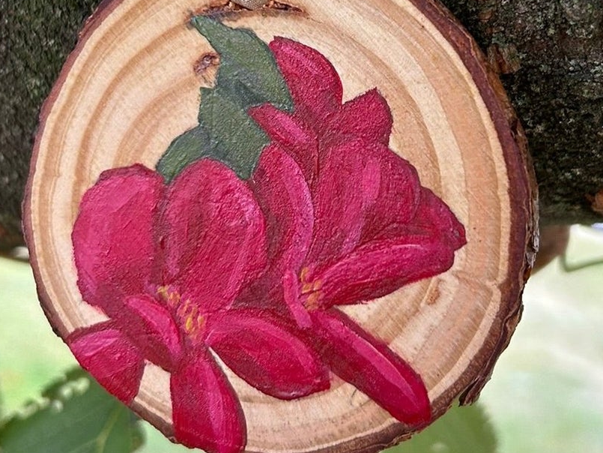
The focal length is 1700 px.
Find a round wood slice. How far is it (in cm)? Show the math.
Position in the image: (430, 133)
Opposite edges: (101, 7), (508, 332)
Size in pixels = √((508 - 101)² + (332 - 7)²) = 521 px
Real size ≈ 7.9 cm
Depth = focal length × real size / size in pixels = 1700 × 7.9 / 521 = 25.8 cm
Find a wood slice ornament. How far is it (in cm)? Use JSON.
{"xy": [283, 207], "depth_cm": 26.2}
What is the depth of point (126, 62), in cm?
26.4
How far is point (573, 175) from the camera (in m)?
0.265
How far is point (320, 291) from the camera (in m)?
0.261
